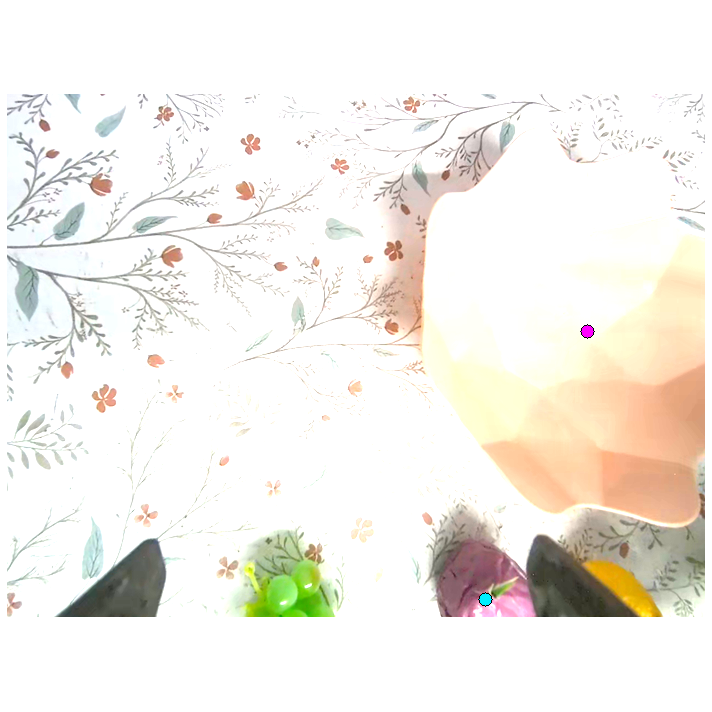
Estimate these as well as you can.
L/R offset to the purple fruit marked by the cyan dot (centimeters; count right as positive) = +8.3
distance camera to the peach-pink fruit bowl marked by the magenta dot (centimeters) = 30.6
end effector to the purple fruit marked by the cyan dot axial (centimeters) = 6.8
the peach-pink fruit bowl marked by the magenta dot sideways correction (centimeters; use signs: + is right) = +20.4
